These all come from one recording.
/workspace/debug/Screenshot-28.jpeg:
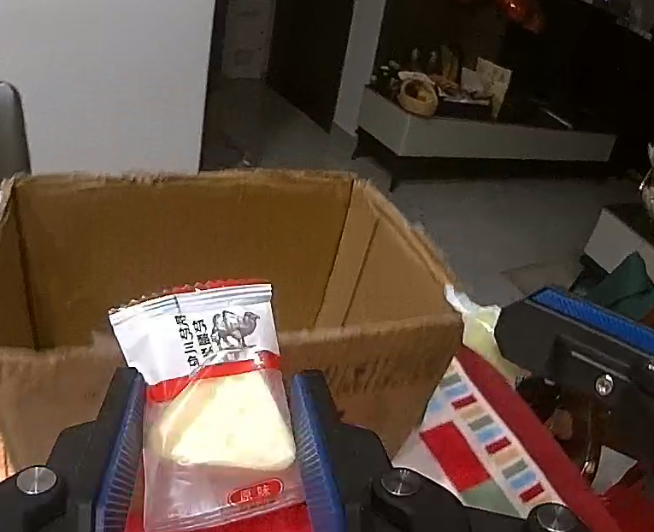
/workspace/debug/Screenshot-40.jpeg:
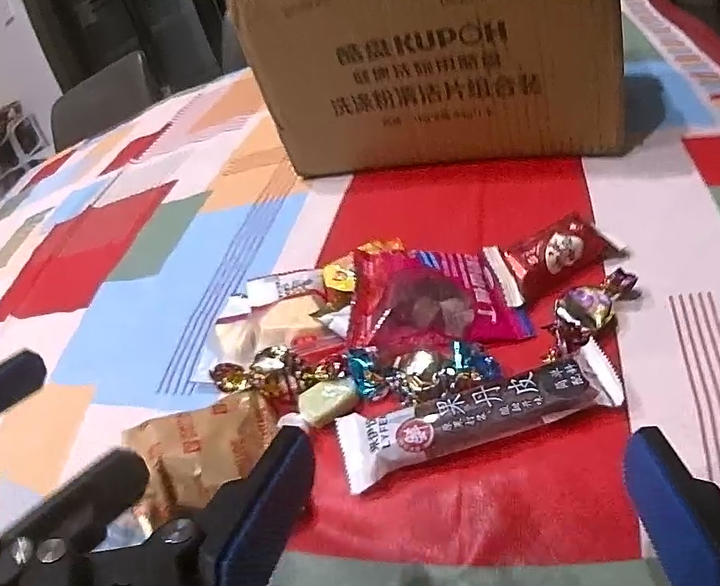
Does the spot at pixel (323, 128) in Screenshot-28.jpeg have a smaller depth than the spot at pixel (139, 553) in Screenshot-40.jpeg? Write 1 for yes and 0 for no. 0
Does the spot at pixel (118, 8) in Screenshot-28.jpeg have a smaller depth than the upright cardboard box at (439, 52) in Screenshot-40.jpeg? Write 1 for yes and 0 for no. 0
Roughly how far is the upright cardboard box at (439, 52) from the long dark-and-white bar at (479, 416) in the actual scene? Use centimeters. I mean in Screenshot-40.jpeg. 20.2
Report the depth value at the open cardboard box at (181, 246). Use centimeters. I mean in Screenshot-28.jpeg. 33.9
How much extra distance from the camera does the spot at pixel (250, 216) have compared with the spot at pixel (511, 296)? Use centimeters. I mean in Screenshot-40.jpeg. 15.3
